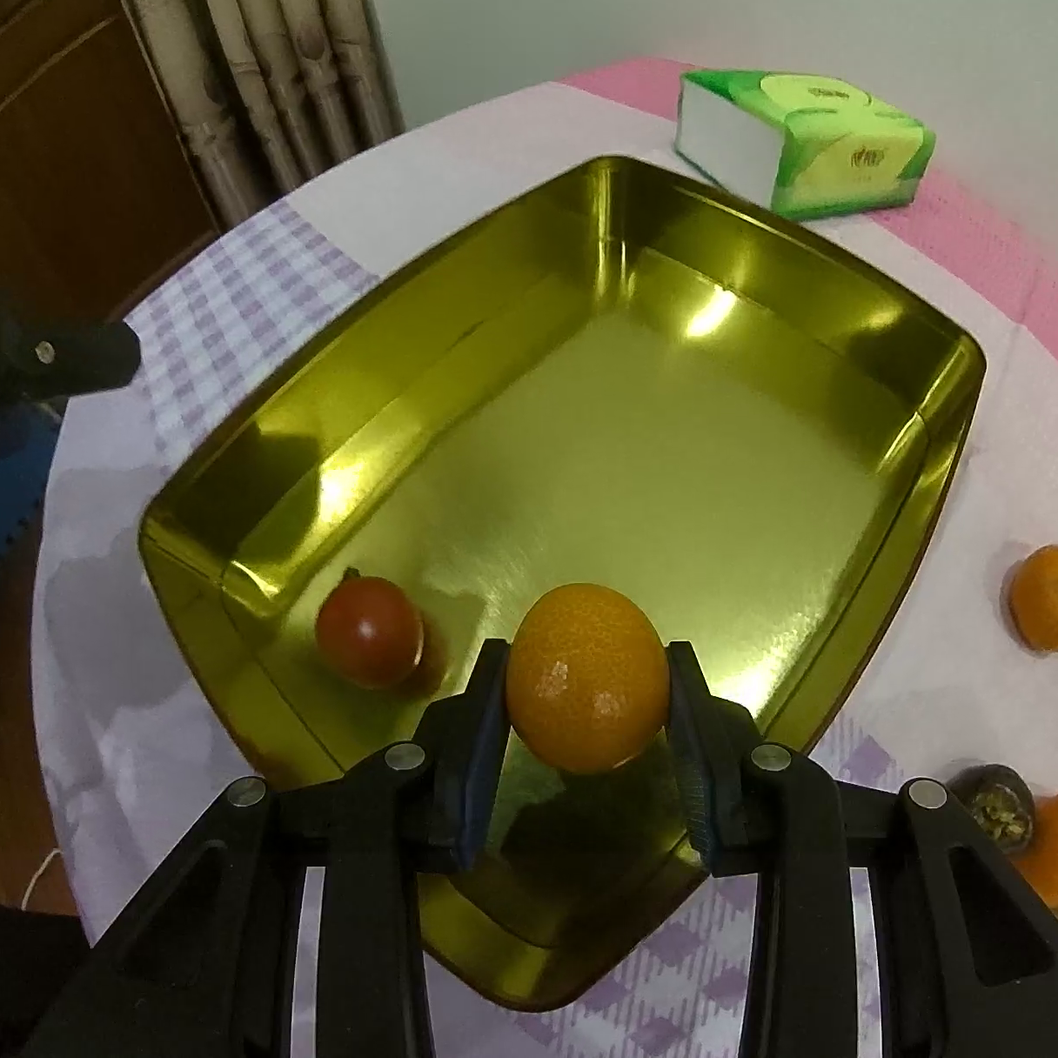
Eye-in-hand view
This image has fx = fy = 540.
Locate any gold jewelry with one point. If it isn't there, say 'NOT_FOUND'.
NOT_FOUND
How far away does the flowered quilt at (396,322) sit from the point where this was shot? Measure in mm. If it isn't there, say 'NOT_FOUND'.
NOT_FOUND
